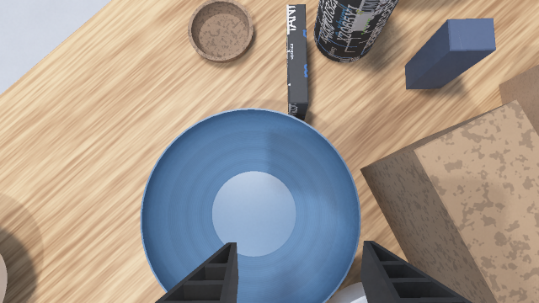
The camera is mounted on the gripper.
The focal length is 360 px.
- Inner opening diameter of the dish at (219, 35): 5.0 centimetres
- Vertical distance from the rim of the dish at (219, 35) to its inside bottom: 1.5 centimetres
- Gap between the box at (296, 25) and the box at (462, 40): 8.8 centimetres
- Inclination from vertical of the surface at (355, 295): 0°
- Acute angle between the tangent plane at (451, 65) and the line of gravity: 0°
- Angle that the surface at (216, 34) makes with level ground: 0°
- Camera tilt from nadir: 7°
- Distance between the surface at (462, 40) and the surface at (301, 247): 18.7 centimetres
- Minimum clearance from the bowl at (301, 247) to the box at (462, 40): 8.8 centimetres
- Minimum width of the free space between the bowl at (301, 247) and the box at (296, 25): 0.4 centimetres
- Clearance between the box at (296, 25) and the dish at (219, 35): 2.8 centimetres
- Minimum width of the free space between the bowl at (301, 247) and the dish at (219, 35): 5.4 centimetres
